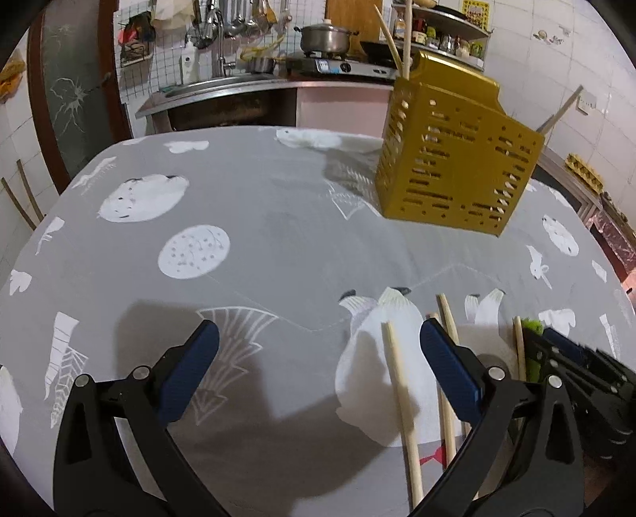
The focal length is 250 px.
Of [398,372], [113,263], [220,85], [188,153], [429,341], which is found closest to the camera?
[429,341]

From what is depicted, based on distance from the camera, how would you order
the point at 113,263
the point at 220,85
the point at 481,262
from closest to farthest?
the point at 113,263, the point at 481,262, the point at 220,85

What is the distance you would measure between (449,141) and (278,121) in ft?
3.295

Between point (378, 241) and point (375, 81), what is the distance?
112.2 centimetres

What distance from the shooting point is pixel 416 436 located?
0.100m

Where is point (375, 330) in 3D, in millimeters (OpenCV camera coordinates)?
(36, 49, 148)

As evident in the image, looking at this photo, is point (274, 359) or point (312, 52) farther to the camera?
point (312, 52)

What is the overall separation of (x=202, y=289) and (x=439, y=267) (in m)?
0.185

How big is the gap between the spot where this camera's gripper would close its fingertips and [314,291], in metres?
0.036

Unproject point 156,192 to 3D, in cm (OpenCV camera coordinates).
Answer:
(-18.0, -6.8, 22.6)

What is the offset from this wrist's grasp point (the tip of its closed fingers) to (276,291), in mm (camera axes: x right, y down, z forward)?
(-28, -9, 31)

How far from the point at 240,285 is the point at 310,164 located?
7.00 inches

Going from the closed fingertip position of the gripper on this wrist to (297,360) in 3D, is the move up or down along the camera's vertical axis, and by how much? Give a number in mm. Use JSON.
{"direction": "down", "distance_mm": 27}

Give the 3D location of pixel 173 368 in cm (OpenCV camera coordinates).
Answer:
(-4.9, 3.9, 6.7)

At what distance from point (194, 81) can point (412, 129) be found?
4.279ft

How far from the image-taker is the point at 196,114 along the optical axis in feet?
2.437

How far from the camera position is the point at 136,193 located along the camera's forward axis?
0.223 meters

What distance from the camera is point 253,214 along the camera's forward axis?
0.694 ft

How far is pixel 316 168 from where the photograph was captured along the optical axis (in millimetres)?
271

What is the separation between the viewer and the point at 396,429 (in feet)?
0.343

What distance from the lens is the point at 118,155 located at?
0.288 meters

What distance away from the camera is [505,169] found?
0.172 meters

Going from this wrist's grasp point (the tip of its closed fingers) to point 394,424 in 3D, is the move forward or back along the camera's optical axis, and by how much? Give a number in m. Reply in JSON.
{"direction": "back", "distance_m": 0.024}

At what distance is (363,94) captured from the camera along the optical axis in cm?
98.1

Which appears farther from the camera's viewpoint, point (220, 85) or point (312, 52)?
point (312, 52)

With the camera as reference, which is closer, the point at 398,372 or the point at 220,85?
the point at 398,372

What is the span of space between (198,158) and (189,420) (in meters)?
0.295
